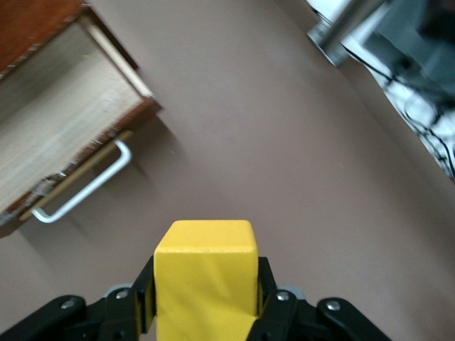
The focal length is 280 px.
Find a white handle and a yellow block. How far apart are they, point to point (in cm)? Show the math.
White handle: at (124, 160), depth ~ 41.5 cm
Yellow block: at (206, 258), depth ~ 13.0 cm
Offset in the image plane ~ 15.9 cm
Depth offset = 41.5 - 13.0 = 28.5 cm
Total distance = sqrt(offset in the image plane**2 + depth offset**2) = sqrt(15.9**2 + 28.5**2) = 32.6 cm
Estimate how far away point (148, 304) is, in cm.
12.9
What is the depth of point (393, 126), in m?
0.565
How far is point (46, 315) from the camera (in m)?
0.101
